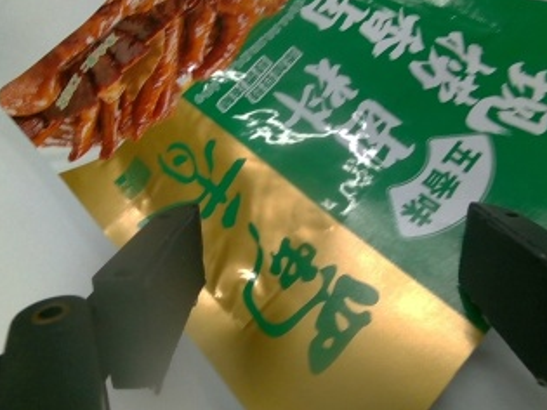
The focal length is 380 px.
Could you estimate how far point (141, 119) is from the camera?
154 millimetres
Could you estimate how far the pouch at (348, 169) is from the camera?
120 millimetres
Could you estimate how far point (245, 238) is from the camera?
124 millimetres
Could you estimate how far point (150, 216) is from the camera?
138 millimetres
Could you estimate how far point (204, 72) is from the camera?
151 millimetres
